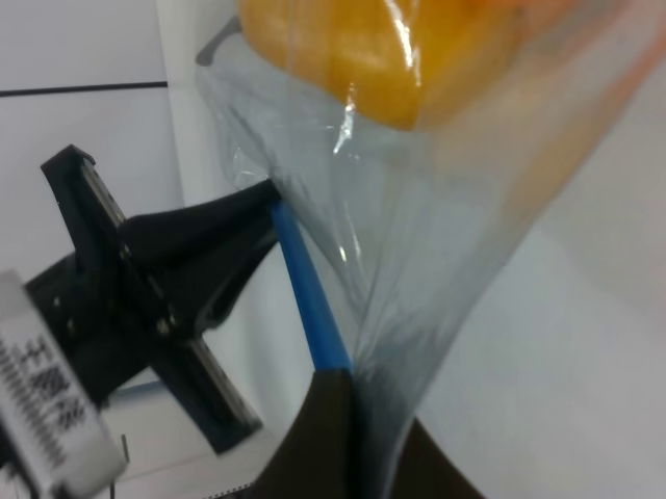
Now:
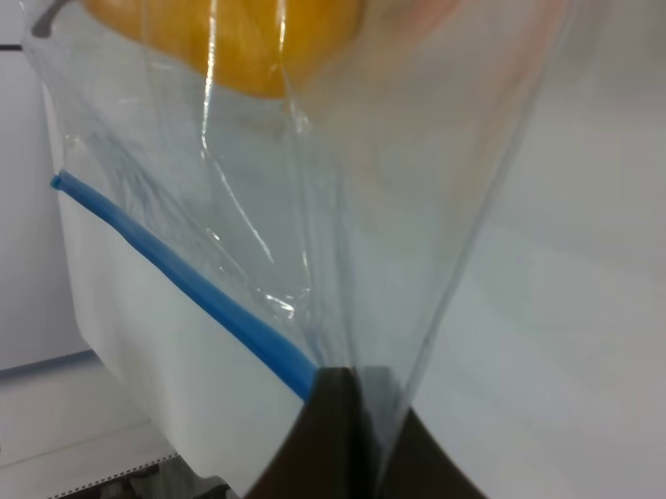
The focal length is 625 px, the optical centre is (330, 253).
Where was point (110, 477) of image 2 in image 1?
[227, 491]
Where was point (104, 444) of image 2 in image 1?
[225, 458]
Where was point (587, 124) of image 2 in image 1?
out of view
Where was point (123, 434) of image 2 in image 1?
[242, 448]
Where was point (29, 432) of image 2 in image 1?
[158, 445]
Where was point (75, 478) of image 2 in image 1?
[199, 490]
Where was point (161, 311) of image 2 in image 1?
[289, 332]
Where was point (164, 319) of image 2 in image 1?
[292, 340]
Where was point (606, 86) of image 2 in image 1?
out of view
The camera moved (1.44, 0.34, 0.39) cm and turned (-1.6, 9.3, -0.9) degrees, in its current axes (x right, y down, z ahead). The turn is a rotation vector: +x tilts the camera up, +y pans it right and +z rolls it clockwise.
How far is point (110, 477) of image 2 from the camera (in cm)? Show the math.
Same point in image 1: (227, 491)
Lens distortion: small
Corrected for the turn = (227, 491) rotated by (1.6, -9.3, 0.9) degrees = (117, 478)
Shift in x = 117 - 110 = 7 px, too small to triangulate
Depth: about 111.6 cm
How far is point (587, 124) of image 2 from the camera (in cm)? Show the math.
Same point in image 1: out of view, so can't triangulate
Depth: about 16.1 cm
